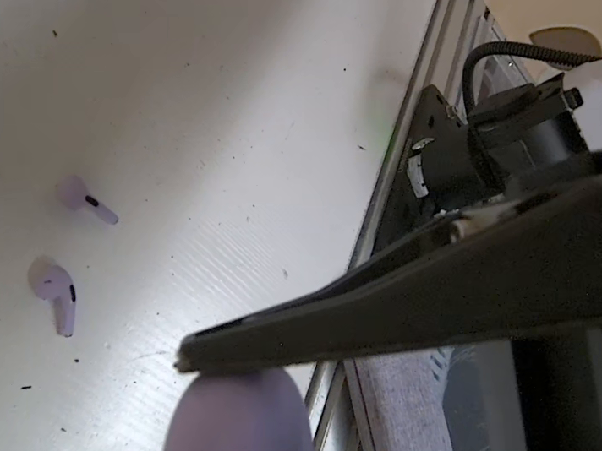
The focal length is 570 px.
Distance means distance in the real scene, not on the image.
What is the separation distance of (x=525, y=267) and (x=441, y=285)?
0.043ft

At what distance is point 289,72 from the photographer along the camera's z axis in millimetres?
439

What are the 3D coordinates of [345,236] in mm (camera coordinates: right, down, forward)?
(34, 8, 439)

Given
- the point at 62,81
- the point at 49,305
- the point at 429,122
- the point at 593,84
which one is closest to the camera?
the point at 49,305

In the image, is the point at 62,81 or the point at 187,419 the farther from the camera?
the point at 62,81

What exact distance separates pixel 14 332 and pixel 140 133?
129 millimetres

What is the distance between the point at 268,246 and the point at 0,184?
0.548 feet

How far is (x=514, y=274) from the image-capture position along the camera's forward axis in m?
0.090

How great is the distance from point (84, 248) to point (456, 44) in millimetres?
490

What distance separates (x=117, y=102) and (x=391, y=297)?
0.913ft

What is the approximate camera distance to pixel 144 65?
0.351 m

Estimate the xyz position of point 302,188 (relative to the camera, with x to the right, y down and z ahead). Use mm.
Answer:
(1, -25, 419)

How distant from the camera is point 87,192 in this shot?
11.95 inches

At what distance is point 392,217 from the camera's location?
1.545 ft

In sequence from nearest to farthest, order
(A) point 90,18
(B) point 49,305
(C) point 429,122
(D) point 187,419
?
(D) point 187,419 → (B) point 49,305 → (A) point 90,18 → (C) point 429,122

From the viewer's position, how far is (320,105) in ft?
1.493

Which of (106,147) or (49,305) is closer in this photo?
(49,305)

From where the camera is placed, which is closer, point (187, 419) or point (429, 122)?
point (187, 419)

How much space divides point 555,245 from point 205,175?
0.293 m

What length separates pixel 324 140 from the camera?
44.9 cm

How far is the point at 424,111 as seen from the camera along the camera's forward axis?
54.3 centimetres

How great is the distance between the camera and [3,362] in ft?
0.847

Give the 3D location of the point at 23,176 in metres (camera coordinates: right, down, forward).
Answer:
(-0.139, -0.022, 0.285)
